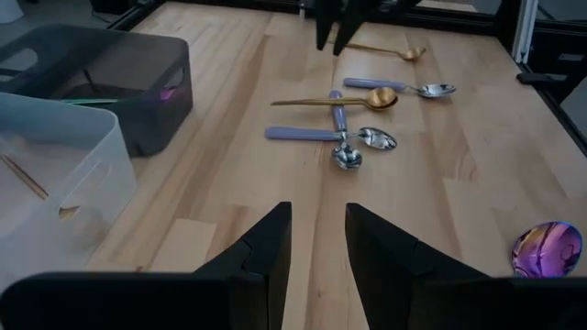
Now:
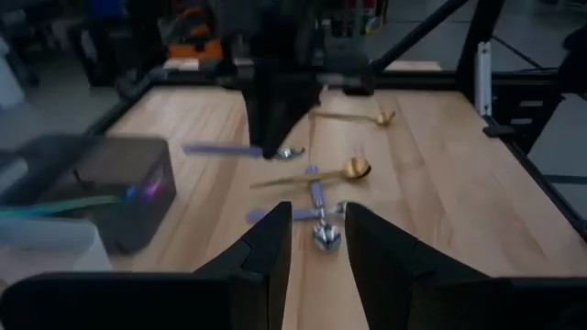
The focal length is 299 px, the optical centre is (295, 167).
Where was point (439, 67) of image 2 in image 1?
[476, 10]
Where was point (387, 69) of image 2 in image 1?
[420, 5]
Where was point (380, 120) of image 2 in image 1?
[408, 55]
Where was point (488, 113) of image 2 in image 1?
[524, 60]
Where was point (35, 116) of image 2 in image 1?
hidden
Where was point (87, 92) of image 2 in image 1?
[90, 16]
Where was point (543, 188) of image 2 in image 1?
[573, 137]
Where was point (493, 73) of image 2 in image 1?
[537, 20]
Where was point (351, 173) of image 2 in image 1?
[376, 102]
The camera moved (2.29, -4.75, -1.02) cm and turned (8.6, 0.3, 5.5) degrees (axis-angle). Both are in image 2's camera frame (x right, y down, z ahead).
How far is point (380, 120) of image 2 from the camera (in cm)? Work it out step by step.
In image 1: (408, 55)
Lens distortion: small
Corrected for the turn = (408, 55) rotated by (-8.6, -0.3, -5.5) degrees = (393, 94)
Disparity in y = 94 - 120 = -26 px
Pixels from centre = 94 - 167 = -73 px
Depth = (focal length * move down - pixels from centre * move ahead) / disparity = (299 * (-4.75) - (-73) * (-1.02)) / (-26) = (-1420.25 - 74.46) / (-26) = -1494.71 / (-26) = 57.5 cm
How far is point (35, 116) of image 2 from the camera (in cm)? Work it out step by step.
In image 1: hidden, so can't triangulate
Depth by eye ~ 247.1 cm
